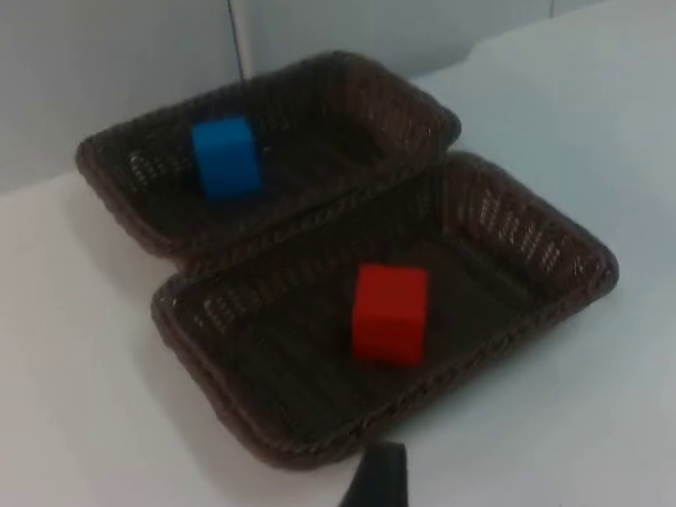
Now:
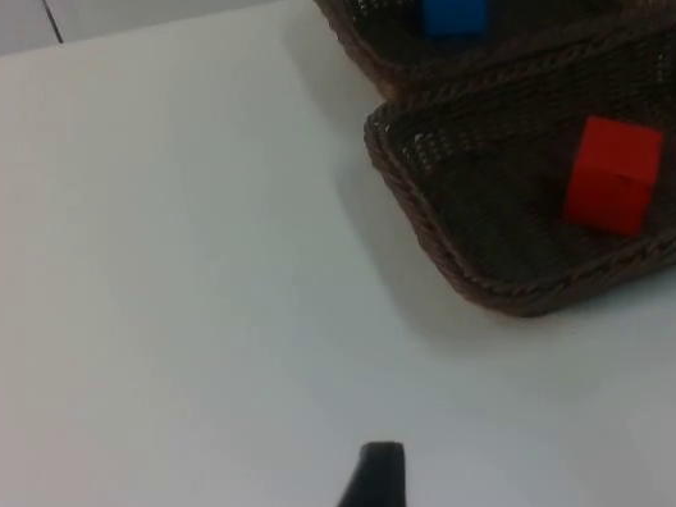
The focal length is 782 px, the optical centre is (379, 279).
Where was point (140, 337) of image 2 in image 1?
out of view
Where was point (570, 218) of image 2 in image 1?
[361, 358]
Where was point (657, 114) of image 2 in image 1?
[426, 246]
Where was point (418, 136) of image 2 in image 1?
[207, 302]
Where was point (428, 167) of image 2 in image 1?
[223, 329]
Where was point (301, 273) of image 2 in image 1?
[106, 461]
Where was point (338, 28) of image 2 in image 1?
[115, 209]
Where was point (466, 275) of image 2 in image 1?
[265, 442]
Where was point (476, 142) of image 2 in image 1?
[267, 298]
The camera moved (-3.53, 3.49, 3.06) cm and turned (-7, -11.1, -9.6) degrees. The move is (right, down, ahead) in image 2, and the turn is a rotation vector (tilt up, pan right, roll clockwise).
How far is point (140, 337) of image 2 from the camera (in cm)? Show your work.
In image 1: out of view, so can't triangulate
Estimated depth: about 49.7 cm
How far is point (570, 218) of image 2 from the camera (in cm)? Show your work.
In image 1: (361, 358)
Lens distortion: small
With the camera's turn undone = (361, 358) rotated by (7, 11.1, 9.6) degrees = (508, 271)
Parallax in x = 508 - 570 = -62 px
Pixels from centre = 508 - 379 = 129 px
Depth = (focal length * move right - pixels from centre * move ahead) / parallax = (782 * (-3.53) - 129 * 3.06) / (-62) = (-2760.46 - 394.74) / (-62) = -3155.2 / (-62) = 50.9 cm
